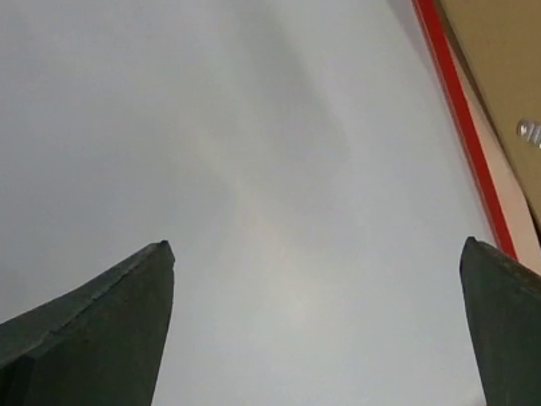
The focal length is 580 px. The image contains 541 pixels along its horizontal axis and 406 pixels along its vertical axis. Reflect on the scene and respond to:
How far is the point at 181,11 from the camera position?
0.200m

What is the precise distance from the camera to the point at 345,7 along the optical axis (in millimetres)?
226

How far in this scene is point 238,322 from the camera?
8.84 inches

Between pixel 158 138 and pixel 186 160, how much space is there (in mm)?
13

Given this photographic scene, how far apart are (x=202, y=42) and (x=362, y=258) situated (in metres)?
0.110

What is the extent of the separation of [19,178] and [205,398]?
10.4 centimetres

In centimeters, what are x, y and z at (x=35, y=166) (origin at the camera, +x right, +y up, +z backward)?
(-7.3, 1.2, -18.8)

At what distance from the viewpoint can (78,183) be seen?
0.194 m

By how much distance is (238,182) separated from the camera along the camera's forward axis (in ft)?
0.713

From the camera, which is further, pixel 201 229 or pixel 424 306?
pixel 424 306

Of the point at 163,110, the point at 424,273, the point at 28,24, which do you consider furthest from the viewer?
the point at 424,273

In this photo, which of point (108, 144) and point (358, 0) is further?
point (358, 0)

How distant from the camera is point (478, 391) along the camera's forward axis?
285mm

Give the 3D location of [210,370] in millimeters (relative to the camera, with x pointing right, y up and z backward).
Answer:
(-22, -63, -222)

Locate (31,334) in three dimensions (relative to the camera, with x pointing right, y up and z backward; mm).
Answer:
(-36, -20, -92)

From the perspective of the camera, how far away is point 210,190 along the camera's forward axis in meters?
0.213

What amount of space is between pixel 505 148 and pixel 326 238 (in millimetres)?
93

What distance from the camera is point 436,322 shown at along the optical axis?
0.267m

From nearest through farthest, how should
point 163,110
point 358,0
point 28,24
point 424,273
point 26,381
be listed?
point 26,381, point 28,24, point 163,110, point 358,0, point 424,273

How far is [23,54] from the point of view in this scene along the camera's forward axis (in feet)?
0.600

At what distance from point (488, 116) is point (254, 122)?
10.6 centimetres

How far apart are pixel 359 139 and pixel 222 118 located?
2.37 inches
